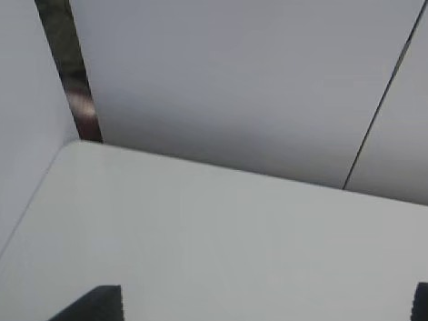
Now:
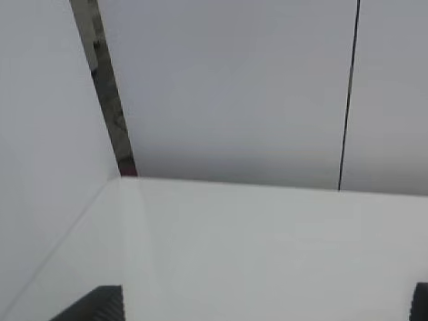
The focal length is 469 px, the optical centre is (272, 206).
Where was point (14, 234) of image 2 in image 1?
out of view
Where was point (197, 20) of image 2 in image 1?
out of view
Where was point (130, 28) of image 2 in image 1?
out of view
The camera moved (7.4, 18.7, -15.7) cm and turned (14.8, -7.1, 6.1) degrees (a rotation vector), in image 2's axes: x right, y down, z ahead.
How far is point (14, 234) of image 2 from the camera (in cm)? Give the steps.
In image 1: out of view, so can't triangulate
Estimated depth ≈ 57.0 cm
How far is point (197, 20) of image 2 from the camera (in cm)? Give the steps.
In image 1: out of view, so can't triangulate
Estimated depth ≈ 68.8 cm
